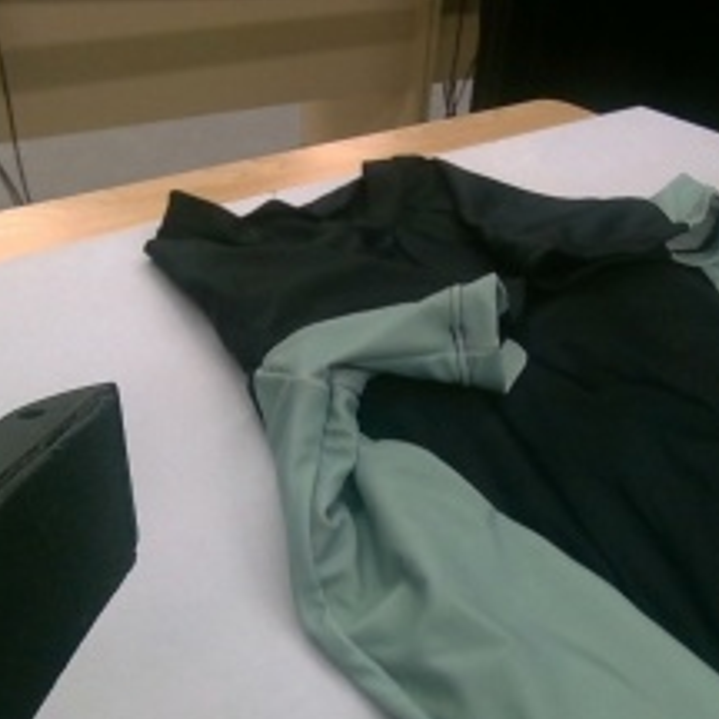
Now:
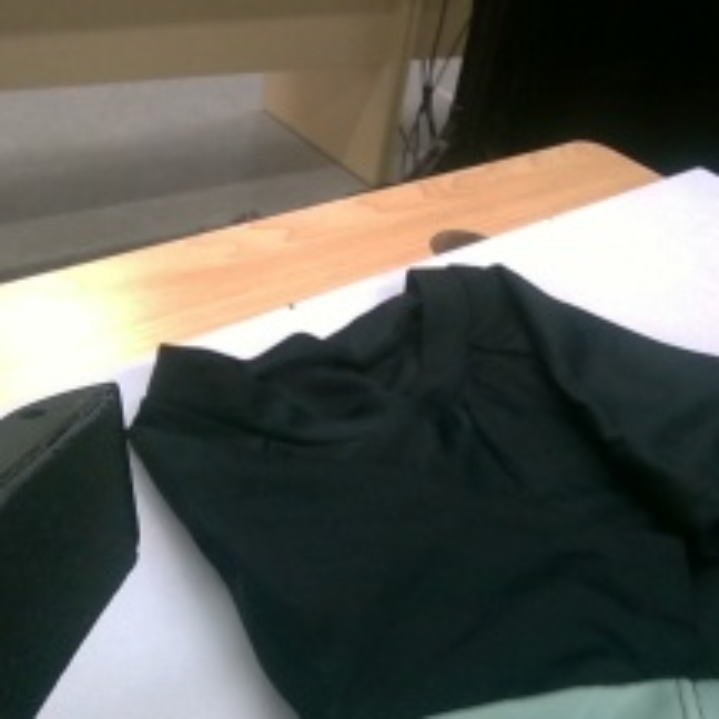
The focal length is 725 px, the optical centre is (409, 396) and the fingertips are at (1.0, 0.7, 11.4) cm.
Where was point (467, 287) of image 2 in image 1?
[405, 170]
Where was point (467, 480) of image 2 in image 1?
[379, 260]
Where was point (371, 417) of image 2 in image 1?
[318, 237]
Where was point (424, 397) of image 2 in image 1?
[362, 230]
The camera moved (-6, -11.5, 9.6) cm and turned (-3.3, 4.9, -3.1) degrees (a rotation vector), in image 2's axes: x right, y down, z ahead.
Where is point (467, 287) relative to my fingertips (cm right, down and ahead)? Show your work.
In image 1: (405, 170)
Lens distortion: small
Corrected for the turn = (405, 170) rotated by (3.3, -4.9, 3.1) degrees = (356, 121)
Parallax in y = 121 - 287 = -166 px
Pixels from centre = 121 - 396 = -275 px
Depth = (focal length * move down - pixels from centre * move ahead) / parallax = (725 * (-11.5) - (-275) * 9.6) / (-166) = (-8337.5 - (-2640)) / (-166) = -5697.5 / (-166) = 34.3 cm
Right of the camera = (x - centre x) * depth / focal length = (467 - 409) * 34.3 / 725 = 2.7 cm
Down from the camera = (y - centre y) * depth / focal length = (287 - 396) * 34.3 / 725 = -5.2 cm
From the fingertips = (right, down, depth) - fingertips = (2.7, -5.2, 34.3) - (1.0, 0.7, 11.4) = (1.7, -5.9, 22.9) cm
Between the fingers? no
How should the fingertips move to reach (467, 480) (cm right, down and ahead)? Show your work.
In image 1: (379, 260)
Lens distortion: small
Corrected for the turn = (379, 260) rotated by (3.3, -4.9, 3.1) degrees = (324, 212)
Parallax in y = 212 - 480 = -268 px
Pixels from centre = 212 - 396 = -184 px
Depth = (focal length * move down - pixels from centre * move ahead) / parallax = (725 * (-11.5) - (-184) * 9.6) / (-268) = (-8337.5 - (-1766.4)) / (-268) = -6571.1 / (-268) = 24.5 cm
Right of the camera = (x - centre x) * depth / focal length = (467 - 409) * 24.5 / 725 = 2.0 cm
Down from the camera = (y - centre y) * depth / focal length = (480 - 396) * 24.5 / 725 = 2.8 cm
From the fingertips = (right, down, depth) - fingertips = (2.0, 2.8, 24.5) - (1.0, 0.7, 11.4) = (1.0, 2.1, 13.1) cm
Between the fingers? no
